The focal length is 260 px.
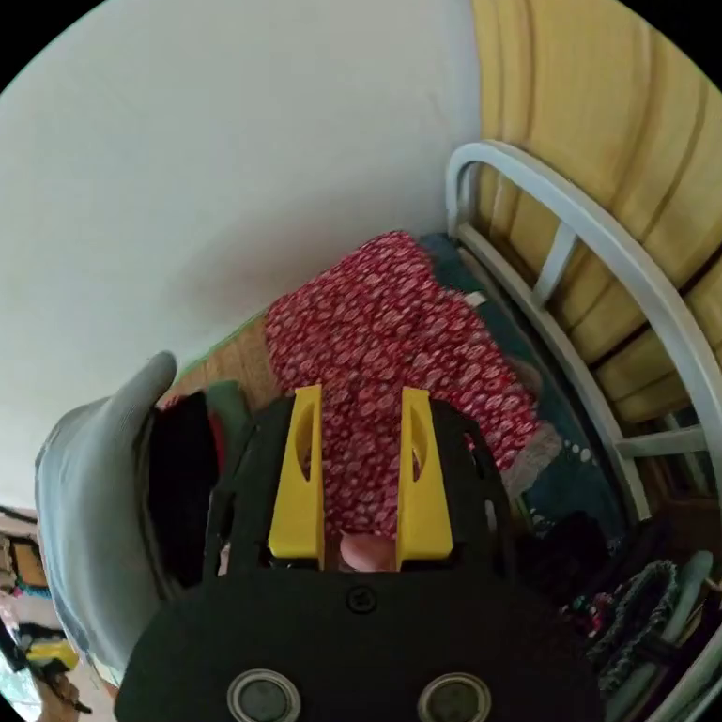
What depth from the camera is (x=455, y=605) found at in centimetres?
3.6

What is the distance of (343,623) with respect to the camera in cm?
3.4

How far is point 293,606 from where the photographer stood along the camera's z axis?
0.036m

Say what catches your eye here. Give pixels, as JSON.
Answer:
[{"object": "red floral vest", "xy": [398, 353]}, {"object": "white metal rail", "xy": [623, 259]}]

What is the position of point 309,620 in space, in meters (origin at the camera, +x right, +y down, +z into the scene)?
(-0.010, 0.048, 0.034)

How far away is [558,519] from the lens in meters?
0.309

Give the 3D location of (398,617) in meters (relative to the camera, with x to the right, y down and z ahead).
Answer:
(0.007, 0.048, 0.035)

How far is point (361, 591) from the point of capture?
0.132ft

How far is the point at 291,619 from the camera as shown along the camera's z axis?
3.4 cm

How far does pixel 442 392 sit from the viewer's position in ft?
0.992

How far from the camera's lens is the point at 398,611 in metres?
0.036
